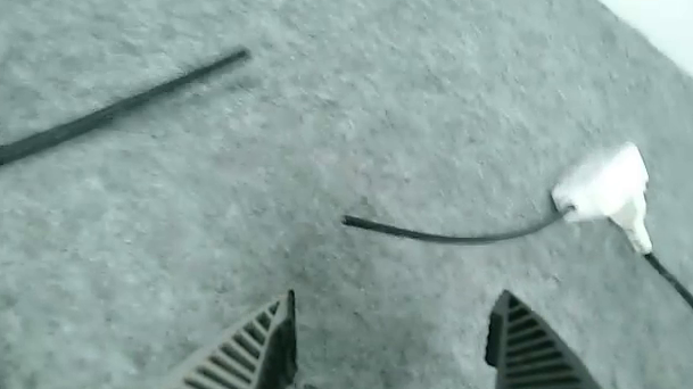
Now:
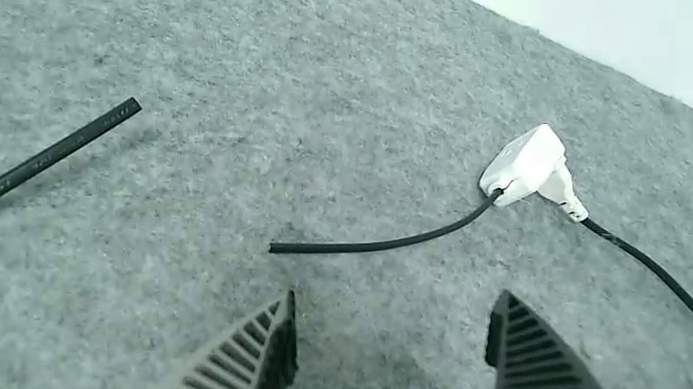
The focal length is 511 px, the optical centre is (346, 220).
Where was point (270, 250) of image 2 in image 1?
[343, 222]
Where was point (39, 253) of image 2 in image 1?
[135, 181]
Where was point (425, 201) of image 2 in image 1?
[493, 199]
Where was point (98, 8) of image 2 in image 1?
out of view
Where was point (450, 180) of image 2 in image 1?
[522, 181]
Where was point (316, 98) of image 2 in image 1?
[409, 70]
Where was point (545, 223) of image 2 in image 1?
[606, 246]
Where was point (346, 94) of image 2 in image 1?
[439, 71]
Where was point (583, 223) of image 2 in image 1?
[645, 256]
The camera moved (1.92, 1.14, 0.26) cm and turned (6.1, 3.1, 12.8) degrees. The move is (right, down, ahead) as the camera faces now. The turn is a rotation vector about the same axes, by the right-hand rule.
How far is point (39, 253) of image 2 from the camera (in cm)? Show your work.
Same point in image 1: (135, 181)
Lens distortion: small
Without the rotation = (135, 181) rotated by (-6.1, -3.1, -12.8) degrees = (104, 287)
Shift in x = 104 - 39 = 65 px
Pixels from centre = 104 - 346 = -242 px
Depth = (focal length * move right - pixels from centre * move ahead) / shift = (511 * 1.92 - (-242) * 0.26) / 65 = (981.12 - (-62.92)) / 65 = 1044.04 / 65 = 16.1 cm
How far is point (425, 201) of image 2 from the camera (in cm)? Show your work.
Same point in image 1: (493, 199)
Lens distortion: small
Without the rotation = (493, 199) rotated by (-6.1, -3.1, -12.8) degrees = (461, 224)
Shift in x = 461 - 425 = 36 px
Pixels from centre = 461 - 346 = 115 px
Depth = (focal length * move right - pixels from centre * move ahead) / shift = (511 * 1.92 - 115 * 0.26) / 36 = (981.12 - 29.9) / 36 = 951.22 / 36 = 26.4 cm
